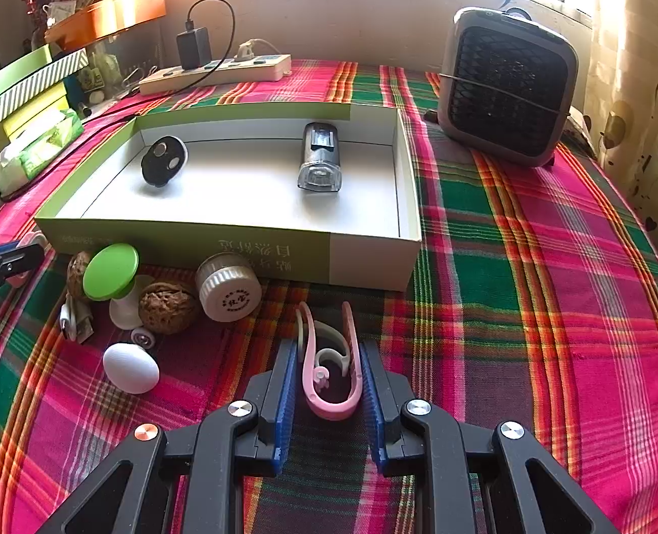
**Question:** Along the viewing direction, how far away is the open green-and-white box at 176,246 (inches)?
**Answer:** 5 in

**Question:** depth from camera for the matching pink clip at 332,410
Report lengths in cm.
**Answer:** 10 cm

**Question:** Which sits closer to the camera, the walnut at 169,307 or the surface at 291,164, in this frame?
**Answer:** The walnut at 169,307

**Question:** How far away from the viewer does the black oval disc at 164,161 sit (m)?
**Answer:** 0.20 m

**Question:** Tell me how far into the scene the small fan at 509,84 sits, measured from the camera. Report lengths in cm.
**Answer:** 19 cm

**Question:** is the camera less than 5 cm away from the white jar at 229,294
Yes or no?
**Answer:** No

